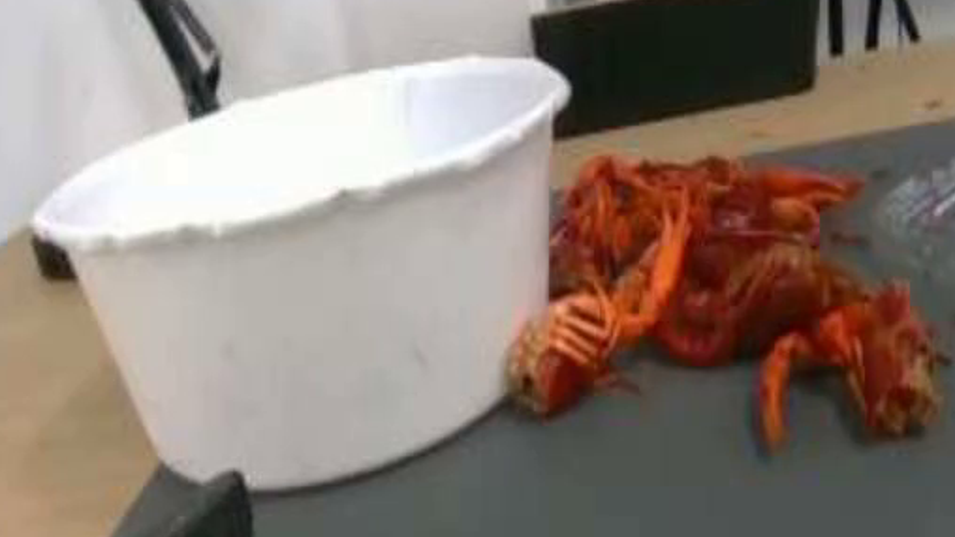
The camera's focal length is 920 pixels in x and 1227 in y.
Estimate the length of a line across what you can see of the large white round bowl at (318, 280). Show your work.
Physical size ~ 17.8 cm
Edges: (115, 360), (548, 192)
Size in pixels = sqrt((548 - 115)**2 + (360 - 192)**2) = 464 px
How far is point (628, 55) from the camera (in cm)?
74.1
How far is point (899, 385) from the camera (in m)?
0.31
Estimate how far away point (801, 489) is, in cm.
30.6
